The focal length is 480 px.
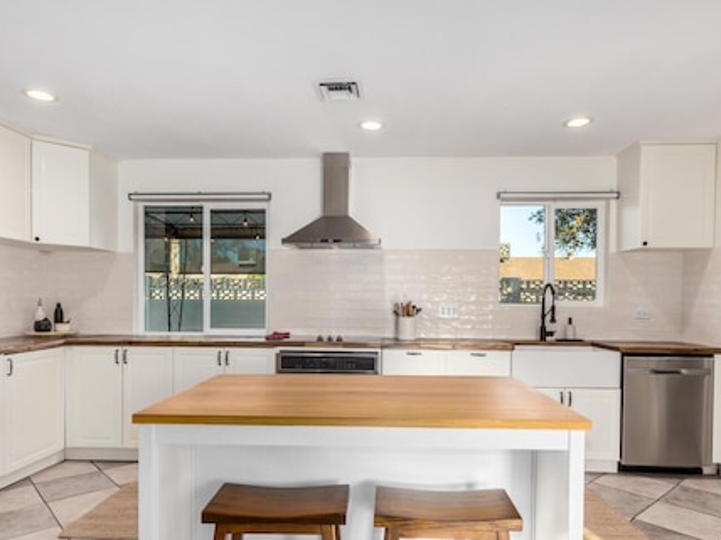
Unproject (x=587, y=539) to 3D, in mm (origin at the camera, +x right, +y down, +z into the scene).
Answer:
(1220, 1455, 2510)

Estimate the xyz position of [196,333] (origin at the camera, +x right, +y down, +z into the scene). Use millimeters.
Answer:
(-1513, 598, 4398)

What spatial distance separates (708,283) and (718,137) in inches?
43.8

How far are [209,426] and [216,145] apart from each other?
9.77 ft

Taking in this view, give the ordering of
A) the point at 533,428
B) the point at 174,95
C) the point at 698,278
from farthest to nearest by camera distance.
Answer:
1. the point at 698,278
2. the point at 174,95
3. the point at 533,428

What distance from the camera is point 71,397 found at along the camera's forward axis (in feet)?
12.3

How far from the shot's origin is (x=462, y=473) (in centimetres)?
186

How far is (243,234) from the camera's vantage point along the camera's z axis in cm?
447

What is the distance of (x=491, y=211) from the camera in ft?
14.2

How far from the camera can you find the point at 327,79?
2.75 metres

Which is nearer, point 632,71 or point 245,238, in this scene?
point 632,71

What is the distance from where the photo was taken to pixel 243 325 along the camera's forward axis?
4434mm

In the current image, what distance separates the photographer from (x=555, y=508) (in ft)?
5.50

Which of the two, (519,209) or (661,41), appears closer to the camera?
(661,41)

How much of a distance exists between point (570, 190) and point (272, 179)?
2642 millimetres

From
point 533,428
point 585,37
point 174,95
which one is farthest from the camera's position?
point 174,95

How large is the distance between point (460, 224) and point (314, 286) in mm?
1426

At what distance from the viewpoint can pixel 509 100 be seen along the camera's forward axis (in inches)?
119

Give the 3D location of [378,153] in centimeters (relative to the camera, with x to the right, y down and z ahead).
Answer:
(15, -100, 424)

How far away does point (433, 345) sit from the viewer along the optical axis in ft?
12.1

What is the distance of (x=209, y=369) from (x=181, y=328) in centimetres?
89

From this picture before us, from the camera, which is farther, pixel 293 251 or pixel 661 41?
pixel 293 251

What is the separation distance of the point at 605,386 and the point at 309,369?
2.24 metres
